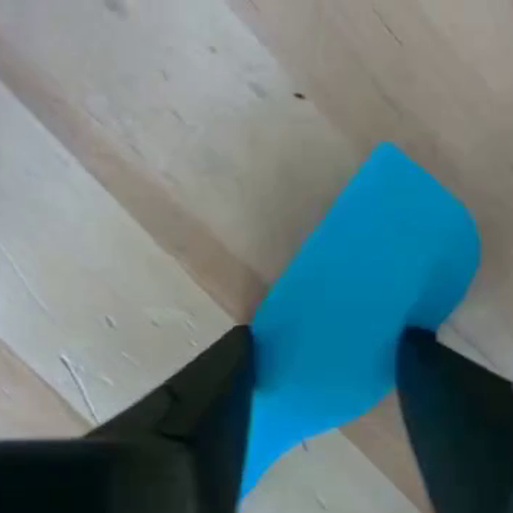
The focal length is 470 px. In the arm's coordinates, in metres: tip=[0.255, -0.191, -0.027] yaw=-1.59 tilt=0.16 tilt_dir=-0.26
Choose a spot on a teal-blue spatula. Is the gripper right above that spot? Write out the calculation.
Teal-blue spatula: at (373, 268)
Where the gripper would land: (326, 345)
Gap right in the picture ≈ 0.010 m
Gap up in the picture ≈ 0.019 m
Picture right, in the arm's axes = (cos(yaw), sin(yaw)) = (cos(-1.59), sin(-1.59)) = (-0.019, -1.000)
Picture up, in the arm's axes = (-sin(yaw), cos(yaw)) = (1.000, -0.019)
Move = gap right × picture right + gap up × picture up = 0.010 × (-0.019, -1.000) + 0.019 × (1.000, -0.019) = (0.019, -0.010) m
Goal = tip + move = (0.255, -0.191) + (0.019, -0.010) = (0.274, -0.201) m
Length of the move = √(0.019² + (-0.010)²) = 0.021 m
Lined up (within 0.02 m)? 0.021 ≥ 0.02, so no
